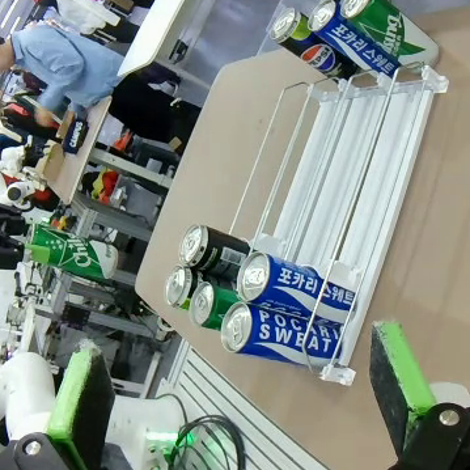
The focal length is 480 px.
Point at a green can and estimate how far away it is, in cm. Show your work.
Pixel: (212, 300)
Edges: (201, 327), (221, 287)
Span in the image = sqrt((221 - 201)^2 + (327 - 287)^2) = 45 px
Physical span: about 5.1 cm
Depth = focal length * physical span / span in the image = 480 * 5.1 / 45 = 54.4 cm
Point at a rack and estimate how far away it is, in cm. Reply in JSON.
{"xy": [334, 221], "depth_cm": 61.0}
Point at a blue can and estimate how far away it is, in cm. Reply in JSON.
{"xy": [326, 22], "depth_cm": 55.4}
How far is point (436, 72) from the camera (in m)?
0.56
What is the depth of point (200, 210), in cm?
94.6
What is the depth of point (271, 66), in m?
0.92
